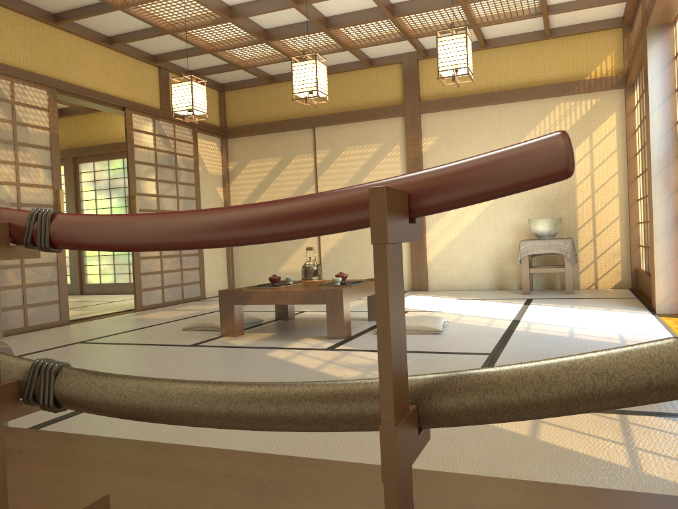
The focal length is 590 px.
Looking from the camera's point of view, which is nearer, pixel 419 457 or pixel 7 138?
pixel 419 457

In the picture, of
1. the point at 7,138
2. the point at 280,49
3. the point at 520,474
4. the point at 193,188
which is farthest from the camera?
the point at 193,188

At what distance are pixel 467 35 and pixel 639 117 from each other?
2.95 meters

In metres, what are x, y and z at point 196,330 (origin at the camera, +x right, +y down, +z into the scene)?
(-1.17, 0.62, 4.79)

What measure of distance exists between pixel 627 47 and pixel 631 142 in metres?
1.04

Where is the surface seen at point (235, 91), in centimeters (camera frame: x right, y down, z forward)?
(-148, -232, 837)

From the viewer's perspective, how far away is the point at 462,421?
721mm

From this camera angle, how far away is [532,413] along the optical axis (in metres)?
0.69

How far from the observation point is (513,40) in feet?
22.6

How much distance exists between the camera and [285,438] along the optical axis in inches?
80.3

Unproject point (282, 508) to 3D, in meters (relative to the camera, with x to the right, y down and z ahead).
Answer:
(-0.12, 0.52, 1.21)

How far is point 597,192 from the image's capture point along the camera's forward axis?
6668mm

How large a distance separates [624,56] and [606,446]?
5.86 metres

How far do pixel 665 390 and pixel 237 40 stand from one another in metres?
6.59

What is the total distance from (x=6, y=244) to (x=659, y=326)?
4.06 m

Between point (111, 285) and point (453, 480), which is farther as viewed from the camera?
point (111, 285)

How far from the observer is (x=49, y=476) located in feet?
4.75

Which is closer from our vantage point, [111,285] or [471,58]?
[471,58]

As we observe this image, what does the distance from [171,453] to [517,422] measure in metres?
1.21

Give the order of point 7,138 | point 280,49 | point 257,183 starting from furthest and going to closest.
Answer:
point 257,183, point 280,49, point 7,138

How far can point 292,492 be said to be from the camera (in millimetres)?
1286

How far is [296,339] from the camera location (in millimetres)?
4142

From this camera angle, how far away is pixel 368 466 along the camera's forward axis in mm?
1416
